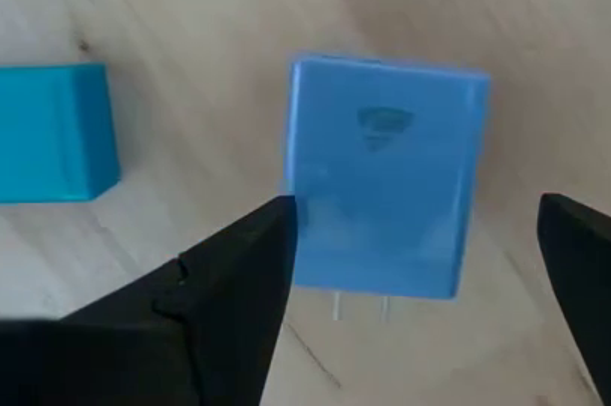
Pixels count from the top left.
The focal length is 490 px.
- Euclidean distance, fingertips → the teal block at pixel x=2, y=133?
- Roughly 105 mm
- teleop check: sideways distance from claw to the pale blue plug adapter at pixel x=384, y=172?
- Left: 9 mm
- For the gripper to line up with the pale blue plug adapter at pixel x=384, y=172, what vertical move in the end effector's frame is needed?
- Up: 11 mm
- From the camera, how far is the pale blue plug adapter at pixel x=384, y=172?
- Roughly 105 mm
